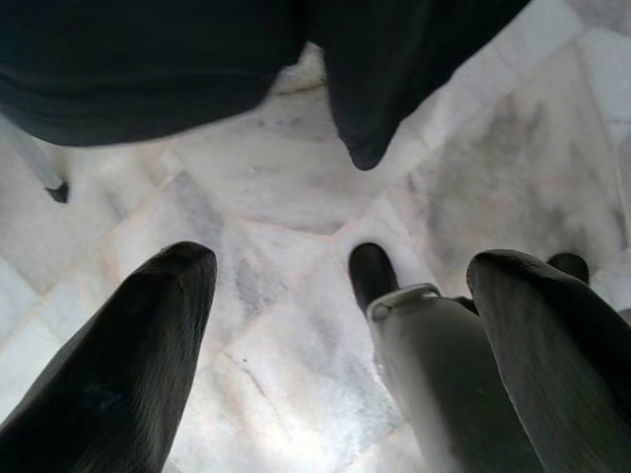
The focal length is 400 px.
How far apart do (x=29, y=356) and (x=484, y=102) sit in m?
0.85

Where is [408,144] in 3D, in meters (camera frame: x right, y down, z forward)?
(0.139, -0.142, 0.613)

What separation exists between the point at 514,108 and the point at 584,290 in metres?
0.63

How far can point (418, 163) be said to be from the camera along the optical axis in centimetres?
61.3

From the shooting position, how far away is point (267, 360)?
63.9 centimetres

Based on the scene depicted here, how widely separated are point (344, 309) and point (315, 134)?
10.92 inches

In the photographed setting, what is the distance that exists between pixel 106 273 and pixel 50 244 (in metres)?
0.10

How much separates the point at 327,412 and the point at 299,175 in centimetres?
38.0

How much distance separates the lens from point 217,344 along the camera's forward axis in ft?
2.11

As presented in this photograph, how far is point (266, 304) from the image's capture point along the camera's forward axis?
0.64 m

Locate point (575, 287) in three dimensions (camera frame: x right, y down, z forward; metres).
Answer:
(0.047, 0.009, 0.072)

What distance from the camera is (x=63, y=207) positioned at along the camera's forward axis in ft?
2.11

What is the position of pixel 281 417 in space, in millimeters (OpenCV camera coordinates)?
(-60, 292, 643)

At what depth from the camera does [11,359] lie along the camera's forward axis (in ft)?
2.19

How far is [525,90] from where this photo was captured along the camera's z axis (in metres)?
0.61

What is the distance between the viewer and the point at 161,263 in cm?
7.9

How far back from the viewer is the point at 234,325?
2.099 feet

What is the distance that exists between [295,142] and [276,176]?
2.39 inches
